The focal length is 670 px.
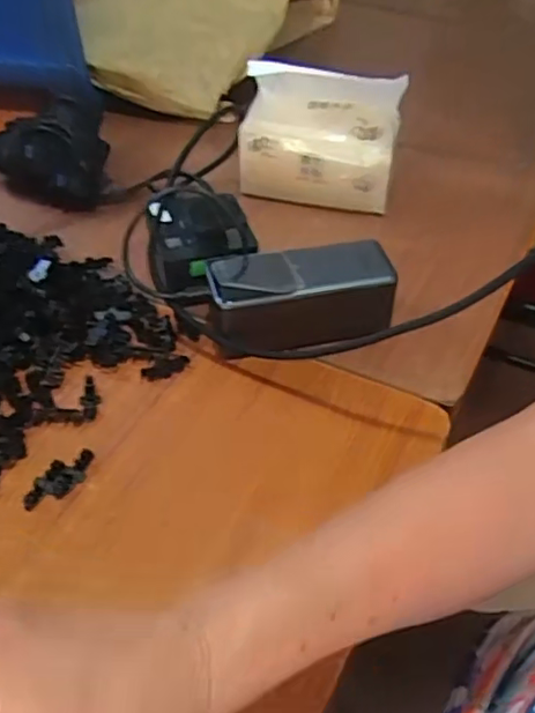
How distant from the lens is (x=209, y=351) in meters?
0.485

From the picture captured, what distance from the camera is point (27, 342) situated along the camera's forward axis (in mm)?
472

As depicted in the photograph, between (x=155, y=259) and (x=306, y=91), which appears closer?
(x=155, y=259)

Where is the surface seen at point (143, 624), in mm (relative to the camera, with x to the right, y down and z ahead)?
(-46, 102, 247)

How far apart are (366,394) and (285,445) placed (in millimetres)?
69

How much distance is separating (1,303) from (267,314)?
0.608ft

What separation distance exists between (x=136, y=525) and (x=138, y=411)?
0.281 feet

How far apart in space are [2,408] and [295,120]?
344 mm

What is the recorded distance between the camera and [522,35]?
3.443ft

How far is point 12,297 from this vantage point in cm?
48.4

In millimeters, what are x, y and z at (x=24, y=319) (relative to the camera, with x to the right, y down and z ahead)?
(-168, -23, 485)

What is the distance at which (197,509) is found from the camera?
0.399 m

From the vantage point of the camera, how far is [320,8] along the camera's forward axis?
941 mm

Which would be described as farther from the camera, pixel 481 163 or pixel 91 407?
pixel 481 163

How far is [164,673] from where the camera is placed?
23.5 cm

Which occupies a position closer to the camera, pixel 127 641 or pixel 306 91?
pixel 127 641

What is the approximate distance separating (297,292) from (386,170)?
7.59 inches

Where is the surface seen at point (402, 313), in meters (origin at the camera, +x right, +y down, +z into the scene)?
(0.108, -0.031, 0.523)

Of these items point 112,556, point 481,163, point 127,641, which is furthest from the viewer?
point 481,163

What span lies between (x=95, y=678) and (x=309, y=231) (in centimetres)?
45.4

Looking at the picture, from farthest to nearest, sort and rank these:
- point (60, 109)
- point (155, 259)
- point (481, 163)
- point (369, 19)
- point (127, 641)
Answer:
point (369, 19) → point (481, 163) → point (60, 109) → point (155, 259) → point (127, 641)

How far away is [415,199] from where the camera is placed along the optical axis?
0.627 m

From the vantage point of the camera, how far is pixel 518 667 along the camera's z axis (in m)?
0.393
